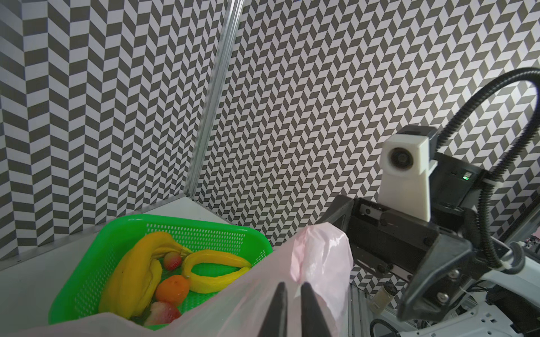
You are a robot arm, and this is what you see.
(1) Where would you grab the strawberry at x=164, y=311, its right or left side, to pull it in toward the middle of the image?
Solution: right
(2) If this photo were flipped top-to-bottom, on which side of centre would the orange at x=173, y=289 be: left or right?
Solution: left
